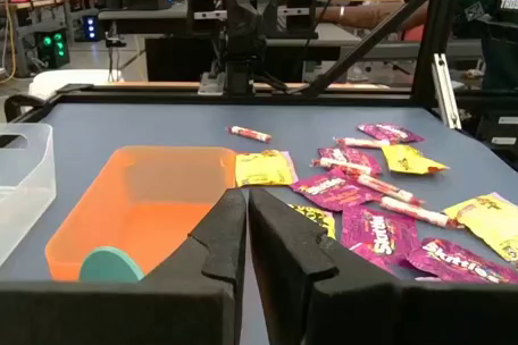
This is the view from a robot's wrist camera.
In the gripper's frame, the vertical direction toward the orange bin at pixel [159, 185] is down.
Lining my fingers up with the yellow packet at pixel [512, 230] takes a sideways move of 0.280 m right.
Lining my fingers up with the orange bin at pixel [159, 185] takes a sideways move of 0.068 m left.
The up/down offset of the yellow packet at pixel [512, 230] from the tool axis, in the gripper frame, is 0.140 m down.
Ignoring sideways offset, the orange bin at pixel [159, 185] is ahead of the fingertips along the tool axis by 0.270 m.
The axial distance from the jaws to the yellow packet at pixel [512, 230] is 0.208 m.
